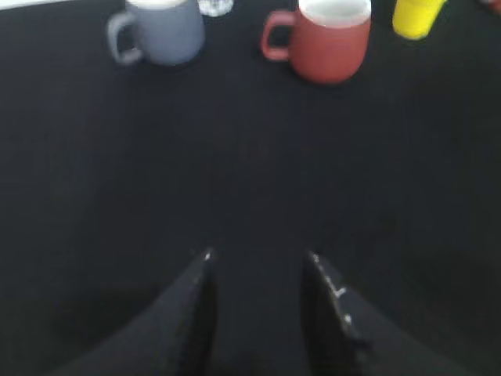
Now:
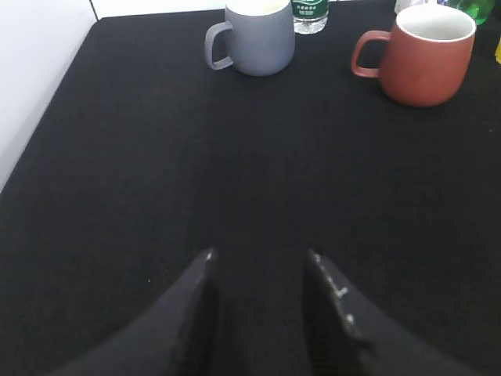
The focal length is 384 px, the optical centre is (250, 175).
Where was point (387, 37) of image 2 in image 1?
[292, 22]
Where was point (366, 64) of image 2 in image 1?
[276, 44]
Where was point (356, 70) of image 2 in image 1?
[266, 53]
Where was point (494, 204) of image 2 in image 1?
[398, 172]
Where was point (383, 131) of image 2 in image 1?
[299, 113]
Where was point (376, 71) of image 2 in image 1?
[285, 53]
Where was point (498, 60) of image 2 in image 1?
[394, 28]
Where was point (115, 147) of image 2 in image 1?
[29, 165]
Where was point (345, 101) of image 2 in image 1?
[261, 86]
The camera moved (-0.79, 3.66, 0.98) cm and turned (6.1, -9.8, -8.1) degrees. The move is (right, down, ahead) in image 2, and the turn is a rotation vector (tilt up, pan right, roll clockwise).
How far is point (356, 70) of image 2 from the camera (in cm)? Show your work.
Match in image 1: (266, 53)
Lens distortion: small
With the camera's turn undone = (266, 53) rotated by (-6.1, 9.8, 8.1) degrees = (346, 102)
Shift in y = 102 - 70 = 32 px
Pixels from centre = 102 - 175 = -73 px
Depth = (focal length * move down - pixels from centre * move ahead) / shift = (384 * 3.66 - (-73) * 0.98) / 32 = (1405.44 - (-71.54)) / 32 = 1476.98 / 32 = 46.2 cm
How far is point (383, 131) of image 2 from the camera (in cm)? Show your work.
Match in image 1: (299, 113)
Lens distortion: small
With the camera's turn undone = (299, 113) rotated by (-6.1, 9.8, 8.1) degrees = (373, 165)
Shift in y = 165 - 131 = 34 px
Pixels from centre = 165 - 175 = -10 px
Depth = (focal length * move down - pixels from centre * move ahead) / shift = (384 * 3.66 - (-10) * 0.98) / 34 = (1405.44 - (-9.8)) / 34 = 1415.24 / 34 = 41.6 cm
